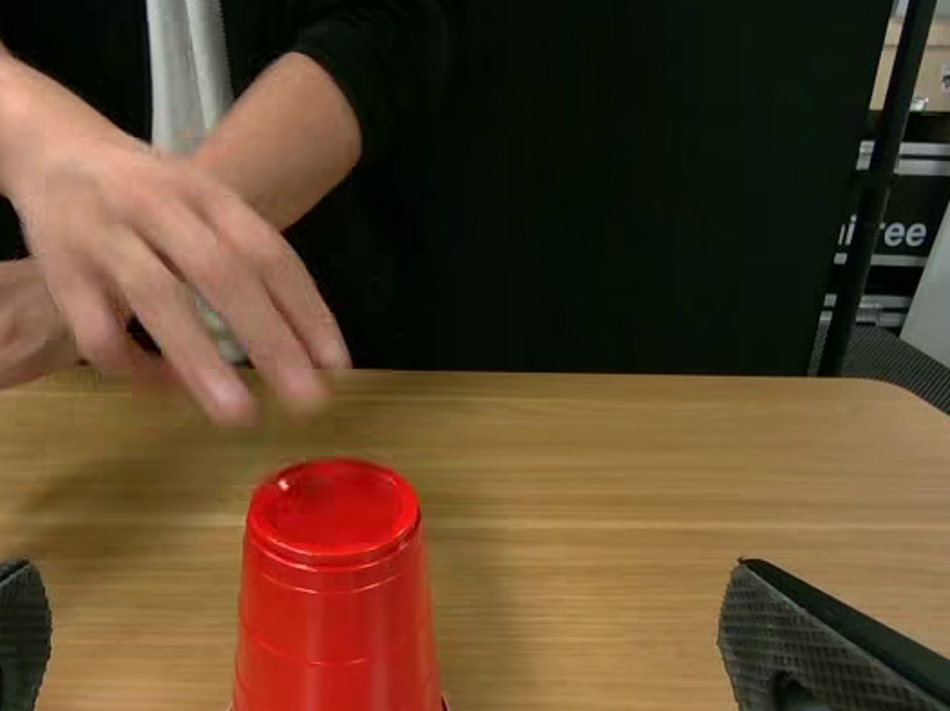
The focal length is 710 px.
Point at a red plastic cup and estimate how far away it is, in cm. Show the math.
Position in the image: (339, 679)
Opposite edges: (241, 616), (431, 616)
Span in the image = 431 − 241 = 190 px
Physical span ≈ 6.6 cm
Distance from the camera = focal length × physical span ÷ span in the image = 710 × 6.6 ÷ 190 = 24.7 cm
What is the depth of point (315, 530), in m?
0.230
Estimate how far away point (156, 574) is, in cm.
38.5
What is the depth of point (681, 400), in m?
0.592
